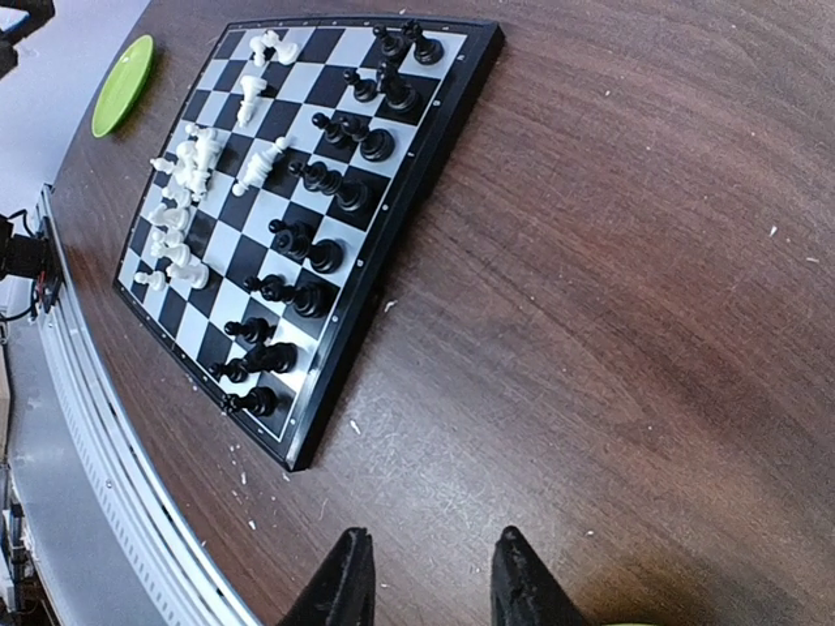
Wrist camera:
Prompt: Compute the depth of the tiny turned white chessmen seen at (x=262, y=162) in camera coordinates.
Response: 0.263 meters from the camera.

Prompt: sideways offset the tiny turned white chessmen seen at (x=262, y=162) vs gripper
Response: It's 0.107 meters left.

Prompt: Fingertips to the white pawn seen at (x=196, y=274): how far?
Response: 0.252 meters.

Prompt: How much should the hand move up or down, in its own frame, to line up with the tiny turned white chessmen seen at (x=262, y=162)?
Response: The gripper should go 0.069 meters up.

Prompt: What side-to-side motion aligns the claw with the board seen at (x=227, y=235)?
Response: Maybe 0.135 meters left.

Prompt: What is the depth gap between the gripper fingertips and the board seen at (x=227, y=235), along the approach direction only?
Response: 0.211 meters in the pointing direction.

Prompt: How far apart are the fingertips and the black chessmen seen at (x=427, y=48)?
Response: The gap is 0.234 meters.

